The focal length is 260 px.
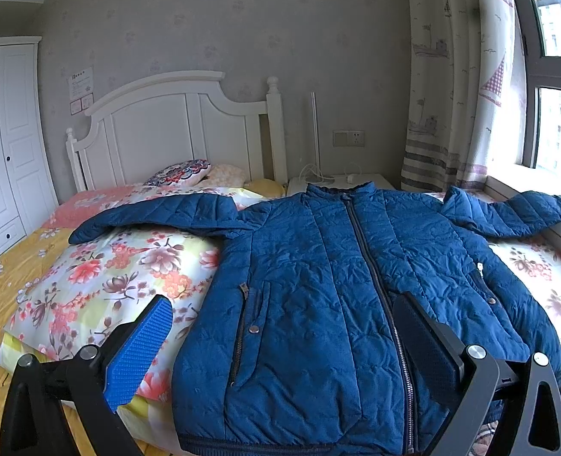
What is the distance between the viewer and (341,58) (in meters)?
1.162

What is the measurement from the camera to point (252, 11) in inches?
41.85

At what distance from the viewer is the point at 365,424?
0.618ft

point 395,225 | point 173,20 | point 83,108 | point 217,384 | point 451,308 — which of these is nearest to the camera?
point 217,384

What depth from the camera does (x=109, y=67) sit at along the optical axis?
1199mm

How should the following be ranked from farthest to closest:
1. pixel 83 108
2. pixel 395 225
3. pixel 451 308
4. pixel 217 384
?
1. pixel 83 108
2. pixel 395 225
3. pixel 451 308
4. pixel 217 384

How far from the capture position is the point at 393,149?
4.476 feet

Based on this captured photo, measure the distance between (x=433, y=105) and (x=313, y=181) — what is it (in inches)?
28.18

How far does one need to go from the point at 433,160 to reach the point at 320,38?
848 millimetres

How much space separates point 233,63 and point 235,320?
1.347 metres

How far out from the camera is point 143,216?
1.738 feet

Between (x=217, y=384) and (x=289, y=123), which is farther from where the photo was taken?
(x=289, y=123)

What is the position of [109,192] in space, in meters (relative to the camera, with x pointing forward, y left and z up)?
(1.356, 1.039, 0.210)

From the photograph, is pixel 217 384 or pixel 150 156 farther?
pixel 150 156

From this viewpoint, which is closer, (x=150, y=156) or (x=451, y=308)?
(x=451, y=308)

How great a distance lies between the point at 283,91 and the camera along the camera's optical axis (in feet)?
4.147

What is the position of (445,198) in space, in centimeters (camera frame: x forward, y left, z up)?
(55.5, -40.5, 7.0)

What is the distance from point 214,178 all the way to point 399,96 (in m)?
1.093

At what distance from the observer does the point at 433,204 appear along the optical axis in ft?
1.862

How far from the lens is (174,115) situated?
51.80 inches

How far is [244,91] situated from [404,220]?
3.720 ft

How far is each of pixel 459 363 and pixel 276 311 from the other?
292 mm

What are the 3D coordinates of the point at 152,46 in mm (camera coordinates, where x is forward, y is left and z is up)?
(1155, 766, 1065)
